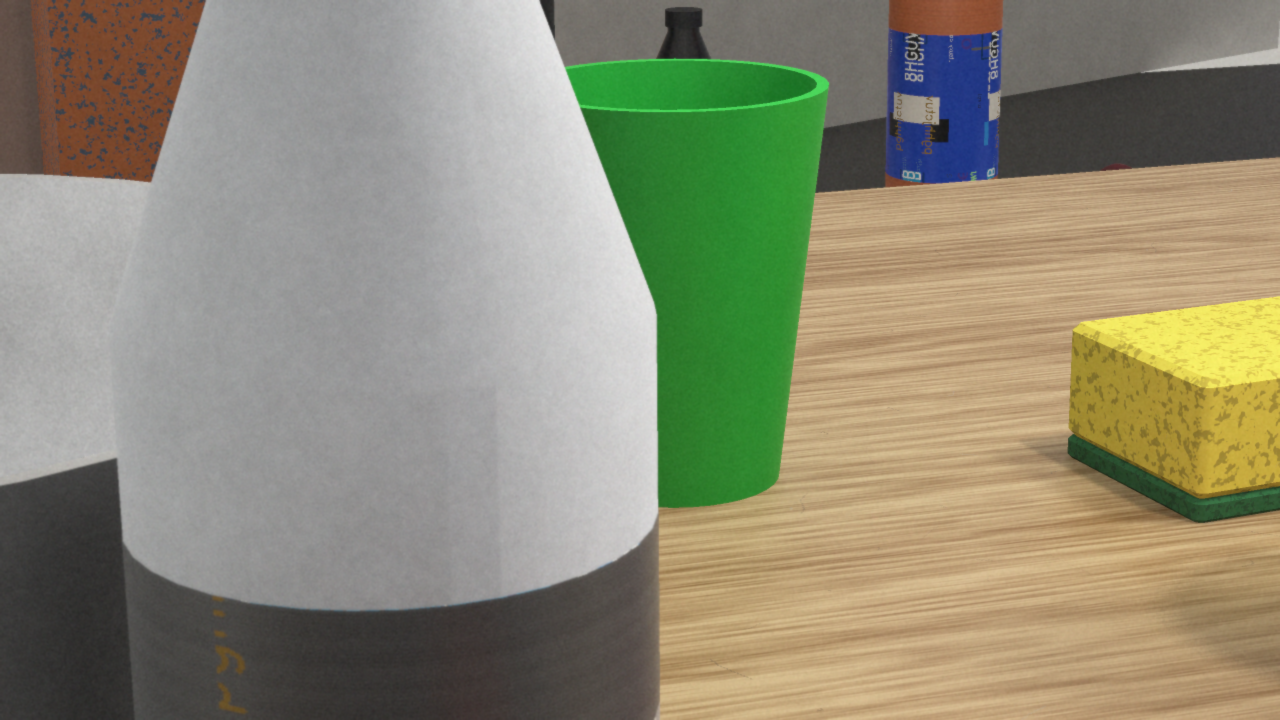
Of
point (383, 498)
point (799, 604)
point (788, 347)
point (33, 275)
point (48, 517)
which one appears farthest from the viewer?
point (788, 347)

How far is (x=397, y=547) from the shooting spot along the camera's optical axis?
0.25 m

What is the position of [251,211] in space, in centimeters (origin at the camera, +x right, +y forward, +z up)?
(-3.9, 24.8, 1.5)

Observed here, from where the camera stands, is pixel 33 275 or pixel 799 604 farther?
pixel 799 604

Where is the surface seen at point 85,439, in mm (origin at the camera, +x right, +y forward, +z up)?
(-105, 468, -15)

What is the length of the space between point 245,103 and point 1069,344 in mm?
544

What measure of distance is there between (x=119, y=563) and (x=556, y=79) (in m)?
0.09

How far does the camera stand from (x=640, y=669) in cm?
27.3

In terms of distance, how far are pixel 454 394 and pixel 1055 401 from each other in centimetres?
48.1

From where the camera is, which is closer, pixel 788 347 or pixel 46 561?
pixel 46 561

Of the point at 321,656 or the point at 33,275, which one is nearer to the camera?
the point at 321,656

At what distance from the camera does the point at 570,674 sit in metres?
0.26

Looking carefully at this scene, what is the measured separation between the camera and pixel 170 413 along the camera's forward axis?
0.829 feet

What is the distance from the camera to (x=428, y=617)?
25.2 cm

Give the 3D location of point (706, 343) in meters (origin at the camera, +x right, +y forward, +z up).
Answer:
(0.016, 0.607, 0.004)

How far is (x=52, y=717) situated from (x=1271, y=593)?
340 mm

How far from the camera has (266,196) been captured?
9.74 inches

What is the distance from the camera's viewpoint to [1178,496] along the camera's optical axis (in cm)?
61.3

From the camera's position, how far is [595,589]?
26.2 cm

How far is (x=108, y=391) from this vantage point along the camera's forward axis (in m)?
0.46

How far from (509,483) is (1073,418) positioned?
1.385 feet

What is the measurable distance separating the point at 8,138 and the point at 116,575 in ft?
11.62

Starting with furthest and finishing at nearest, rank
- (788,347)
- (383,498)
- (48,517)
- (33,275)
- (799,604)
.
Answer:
(788,347) > (799,604) > (33,275) > (48,517) > (383,498)
